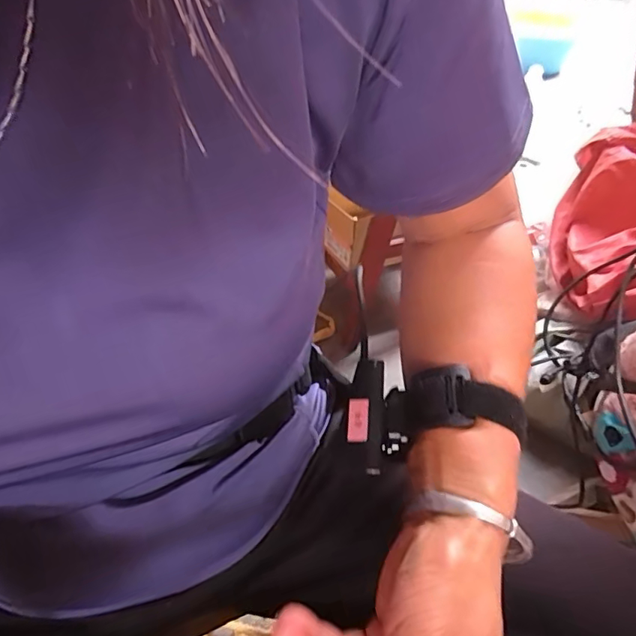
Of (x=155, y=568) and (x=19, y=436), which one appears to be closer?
(x=19, y=436)

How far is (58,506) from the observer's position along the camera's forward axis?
0.269m

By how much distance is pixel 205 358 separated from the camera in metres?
0.209

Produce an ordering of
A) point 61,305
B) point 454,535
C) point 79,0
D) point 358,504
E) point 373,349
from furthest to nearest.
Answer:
point 373,349, point 358,504, point 454,535, point 61,305, point 79,0

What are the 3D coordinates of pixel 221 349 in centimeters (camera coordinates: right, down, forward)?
(-4.1, 1.4, 21.1)

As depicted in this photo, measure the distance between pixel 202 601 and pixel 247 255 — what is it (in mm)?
269

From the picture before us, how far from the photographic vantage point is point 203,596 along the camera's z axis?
0.336 metres

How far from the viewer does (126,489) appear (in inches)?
11.21

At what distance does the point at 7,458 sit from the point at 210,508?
0.431 feet

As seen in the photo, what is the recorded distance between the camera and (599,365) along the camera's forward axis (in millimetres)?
618

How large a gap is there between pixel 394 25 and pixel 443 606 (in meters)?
0.224

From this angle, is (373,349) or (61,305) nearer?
(61,305)

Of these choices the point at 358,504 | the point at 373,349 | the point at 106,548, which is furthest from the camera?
the point at 373,349

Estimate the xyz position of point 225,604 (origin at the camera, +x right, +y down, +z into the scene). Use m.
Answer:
(-0.067, 0.209, 0.359)

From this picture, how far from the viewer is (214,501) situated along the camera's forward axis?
1.000ft

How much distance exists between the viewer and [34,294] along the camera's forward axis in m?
0.183

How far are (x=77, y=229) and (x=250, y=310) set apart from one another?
0.072m

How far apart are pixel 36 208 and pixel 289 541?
289 millimetres

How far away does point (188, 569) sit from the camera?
308 millimetres

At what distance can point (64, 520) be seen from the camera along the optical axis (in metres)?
0.274

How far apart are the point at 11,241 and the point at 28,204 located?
1.6 centimetres

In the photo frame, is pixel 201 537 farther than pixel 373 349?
No

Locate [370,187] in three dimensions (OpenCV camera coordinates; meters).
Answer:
(0.028, -0.070, 0.273)
